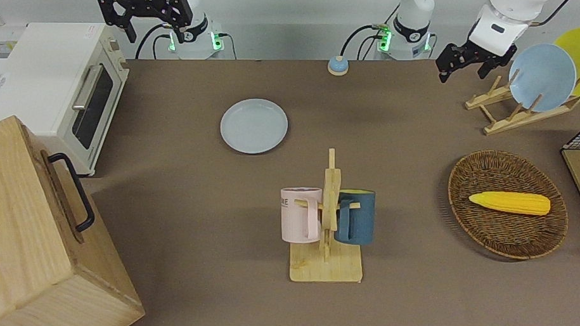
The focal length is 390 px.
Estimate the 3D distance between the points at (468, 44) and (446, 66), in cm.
5.8
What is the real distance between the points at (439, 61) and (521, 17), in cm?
18.3
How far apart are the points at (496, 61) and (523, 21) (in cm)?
17.6
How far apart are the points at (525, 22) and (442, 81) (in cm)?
21.3
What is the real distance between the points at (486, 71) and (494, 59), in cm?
2.9
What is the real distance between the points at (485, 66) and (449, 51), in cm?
12.8
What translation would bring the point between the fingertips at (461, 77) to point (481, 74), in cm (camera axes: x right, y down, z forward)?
4.3, -0.6, -0.4
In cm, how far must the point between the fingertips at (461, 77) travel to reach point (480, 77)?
4.4
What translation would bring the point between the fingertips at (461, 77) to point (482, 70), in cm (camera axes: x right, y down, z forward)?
4.3, -1.4, -0.9
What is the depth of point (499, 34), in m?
0.652
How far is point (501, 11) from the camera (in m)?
0.647
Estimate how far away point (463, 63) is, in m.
0.780
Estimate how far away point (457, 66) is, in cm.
78.6
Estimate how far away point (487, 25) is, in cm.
65.9
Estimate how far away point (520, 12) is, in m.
0.634
